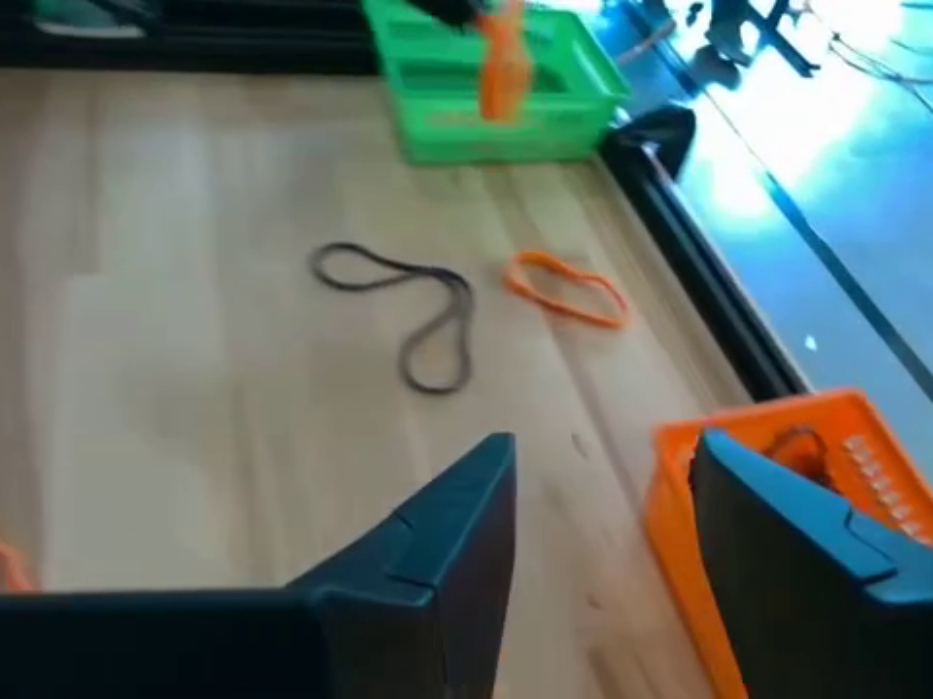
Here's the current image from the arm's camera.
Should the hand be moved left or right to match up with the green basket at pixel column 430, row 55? For the green basket at pixel column 430, row 55, it's left.
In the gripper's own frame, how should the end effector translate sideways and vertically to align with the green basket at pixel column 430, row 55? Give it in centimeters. Move 9.7 cm left and 9.3 cm up.
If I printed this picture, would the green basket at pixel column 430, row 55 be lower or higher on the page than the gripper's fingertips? In the picture, the green basket at pixel column 430, row 55 appears higher than the gripper's fingertips.
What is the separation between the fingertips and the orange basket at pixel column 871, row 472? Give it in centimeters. About 21.9 cm straight-line.
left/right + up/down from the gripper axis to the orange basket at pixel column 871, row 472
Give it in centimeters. Go 13.1 cm right and 9.5 cm down.
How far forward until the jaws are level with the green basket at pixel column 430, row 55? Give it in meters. About 0.387 m.
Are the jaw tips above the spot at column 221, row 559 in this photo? Yes.
